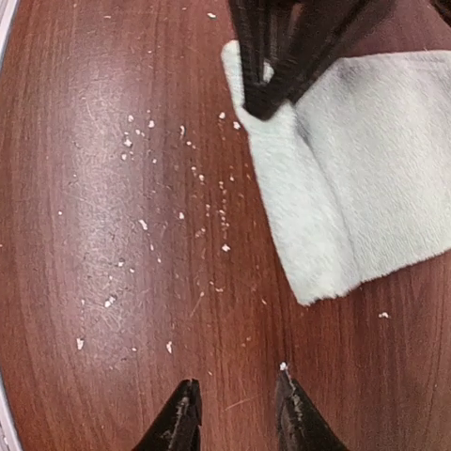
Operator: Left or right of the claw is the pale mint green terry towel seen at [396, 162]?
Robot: Right
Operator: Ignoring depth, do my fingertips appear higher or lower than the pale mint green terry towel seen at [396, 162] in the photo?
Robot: Lower
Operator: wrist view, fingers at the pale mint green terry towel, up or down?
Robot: Up
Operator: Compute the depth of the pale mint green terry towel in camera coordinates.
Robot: Around 7.0 inches
